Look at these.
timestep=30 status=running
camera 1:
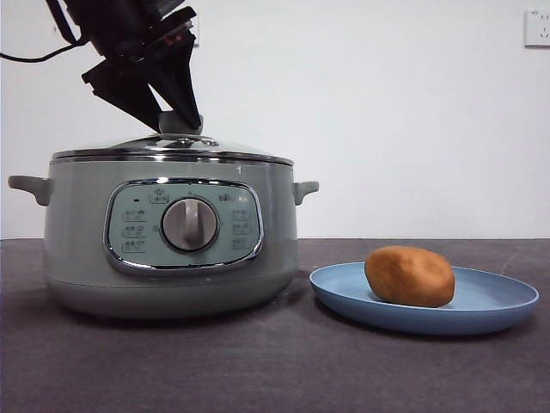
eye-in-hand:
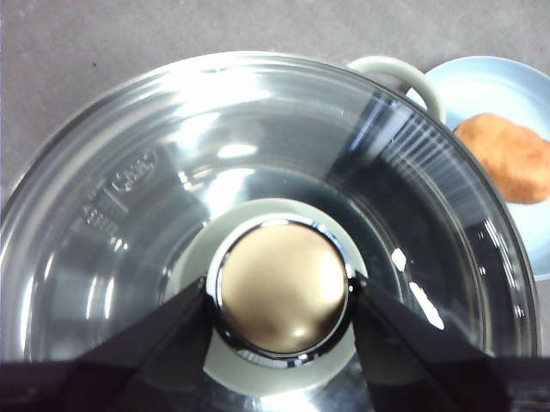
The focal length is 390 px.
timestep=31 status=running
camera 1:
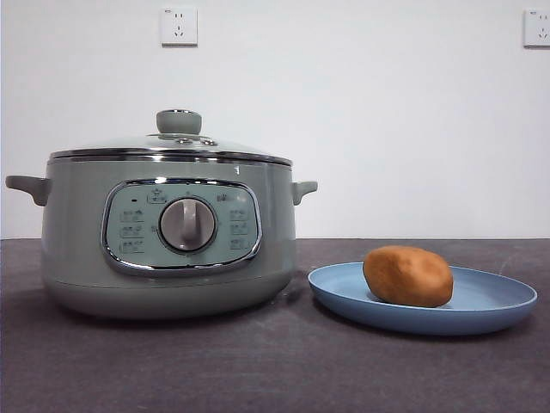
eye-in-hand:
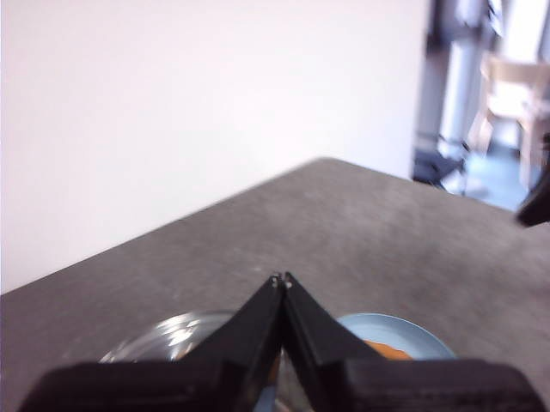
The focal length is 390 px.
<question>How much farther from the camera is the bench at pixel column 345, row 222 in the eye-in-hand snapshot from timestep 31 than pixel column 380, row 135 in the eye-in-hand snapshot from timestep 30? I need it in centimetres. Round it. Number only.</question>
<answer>68</answer>
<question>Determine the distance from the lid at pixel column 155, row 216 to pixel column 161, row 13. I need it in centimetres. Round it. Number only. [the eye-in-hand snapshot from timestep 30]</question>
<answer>25</answer>
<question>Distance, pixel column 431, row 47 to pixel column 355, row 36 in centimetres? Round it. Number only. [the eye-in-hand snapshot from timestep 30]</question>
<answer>8</answer>
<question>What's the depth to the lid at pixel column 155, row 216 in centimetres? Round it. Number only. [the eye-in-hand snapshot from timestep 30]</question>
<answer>20</answer>
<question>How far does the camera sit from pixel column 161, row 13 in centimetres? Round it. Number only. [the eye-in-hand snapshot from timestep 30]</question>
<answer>36</answer>
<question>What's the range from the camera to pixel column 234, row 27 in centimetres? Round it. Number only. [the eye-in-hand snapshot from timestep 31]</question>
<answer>85</answer>
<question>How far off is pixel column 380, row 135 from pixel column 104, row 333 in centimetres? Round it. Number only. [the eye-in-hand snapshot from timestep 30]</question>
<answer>16</answer>
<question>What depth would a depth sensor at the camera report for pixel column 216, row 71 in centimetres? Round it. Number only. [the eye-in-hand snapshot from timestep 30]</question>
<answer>19</answer>
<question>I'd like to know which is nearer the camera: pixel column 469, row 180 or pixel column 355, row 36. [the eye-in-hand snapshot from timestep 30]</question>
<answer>pixel column 469, row 180</answer>
